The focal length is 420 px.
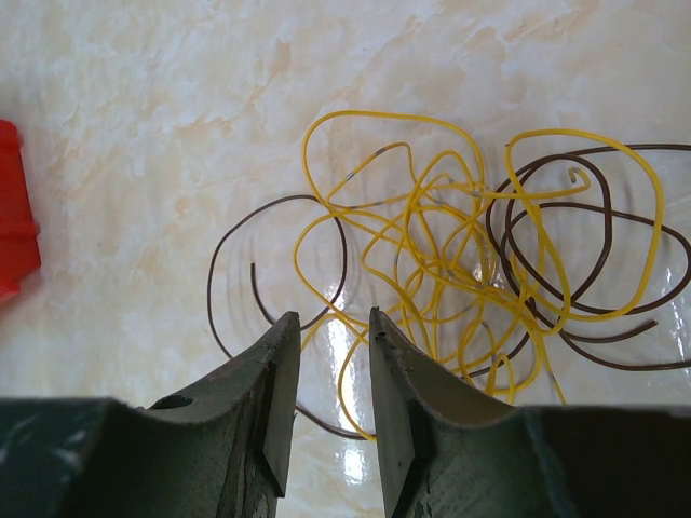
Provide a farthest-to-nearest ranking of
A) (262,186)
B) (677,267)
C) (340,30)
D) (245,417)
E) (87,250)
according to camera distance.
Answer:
(87,250) → (262,186) → (340,30) → (677,267) → (245,417)

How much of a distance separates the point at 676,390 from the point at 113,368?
333 millimetres

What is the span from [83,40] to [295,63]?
0.732 feet

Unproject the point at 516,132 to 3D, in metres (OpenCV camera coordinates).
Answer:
(0.071, -0.054, 0.175)

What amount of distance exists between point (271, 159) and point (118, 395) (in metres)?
0.21

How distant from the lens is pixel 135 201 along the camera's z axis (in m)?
0.30

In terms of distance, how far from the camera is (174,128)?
28.1cm

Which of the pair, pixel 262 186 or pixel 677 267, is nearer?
pixel 677 267

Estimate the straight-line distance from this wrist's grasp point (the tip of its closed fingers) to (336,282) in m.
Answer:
0.07

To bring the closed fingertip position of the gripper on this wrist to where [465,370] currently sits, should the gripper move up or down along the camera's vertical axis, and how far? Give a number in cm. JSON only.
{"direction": "down", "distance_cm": 2.7}

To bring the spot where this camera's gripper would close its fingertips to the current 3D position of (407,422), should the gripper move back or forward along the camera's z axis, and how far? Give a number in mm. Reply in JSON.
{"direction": "back", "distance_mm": 79}

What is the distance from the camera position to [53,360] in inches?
13.87

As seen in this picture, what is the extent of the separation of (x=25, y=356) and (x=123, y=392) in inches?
5.76

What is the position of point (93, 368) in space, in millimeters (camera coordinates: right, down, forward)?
(-195, 82, 324)

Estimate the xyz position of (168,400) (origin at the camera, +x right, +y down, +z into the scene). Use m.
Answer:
(-0.031, 0.025, 0.075)

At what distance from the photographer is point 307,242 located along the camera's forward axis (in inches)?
8.91

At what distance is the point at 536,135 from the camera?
17.2 centimetres

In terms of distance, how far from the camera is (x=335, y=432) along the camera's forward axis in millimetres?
216

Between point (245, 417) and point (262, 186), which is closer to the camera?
point (245, 417)

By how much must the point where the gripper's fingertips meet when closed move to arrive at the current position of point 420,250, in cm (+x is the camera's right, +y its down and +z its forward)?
(3.8, -2.6, 4.6)

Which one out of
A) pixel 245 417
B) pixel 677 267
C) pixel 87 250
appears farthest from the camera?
pixel 87 250

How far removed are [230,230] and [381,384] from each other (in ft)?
0.57

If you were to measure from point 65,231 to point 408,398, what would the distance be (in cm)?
36.6

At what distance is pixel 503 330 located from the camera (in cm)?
17.6

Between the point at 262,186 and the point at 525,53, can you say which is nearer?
the point at 525,53

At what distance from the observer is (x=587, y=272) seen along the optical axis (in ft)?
0.53

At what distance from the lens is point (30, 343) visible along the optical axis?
0.37 m
